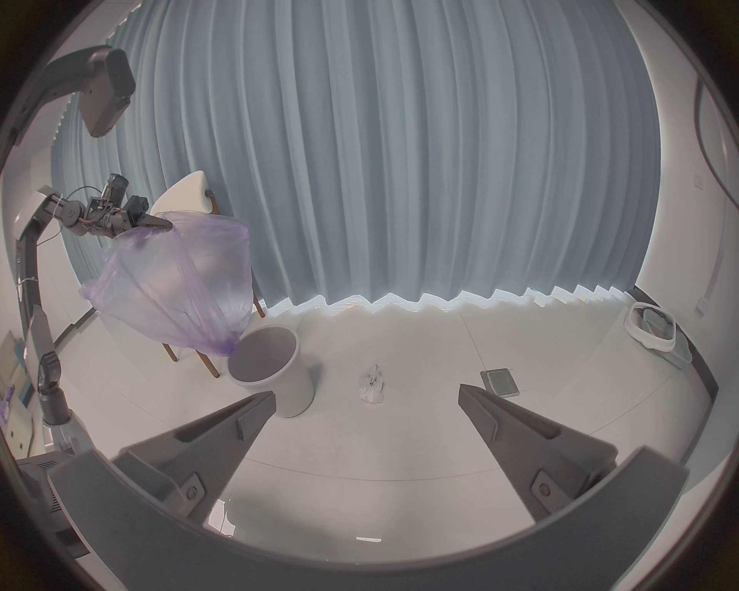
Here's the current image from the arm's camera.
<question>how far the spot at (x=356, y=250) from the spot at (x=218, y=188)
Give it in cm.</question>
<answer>69.5</answer>
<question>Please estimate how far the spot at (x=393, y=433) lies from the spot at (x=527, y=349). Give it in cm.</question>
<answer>67.1</answer>
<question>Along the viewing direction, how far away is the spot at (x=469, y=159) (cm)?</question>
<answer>64.5</answer>
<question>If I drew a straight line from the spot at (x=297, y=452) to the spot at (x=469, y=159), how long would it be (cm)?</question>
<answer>116.2</answer>
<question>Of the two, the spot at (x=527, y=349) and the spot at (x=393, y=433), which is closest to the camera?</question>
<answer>spot at (x=393, y=433)</answer>
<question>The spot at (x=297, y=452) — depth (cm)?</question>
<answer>44.7</answer>
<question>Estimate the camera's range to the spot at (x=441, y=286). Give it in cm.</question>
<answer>98.2</answer>
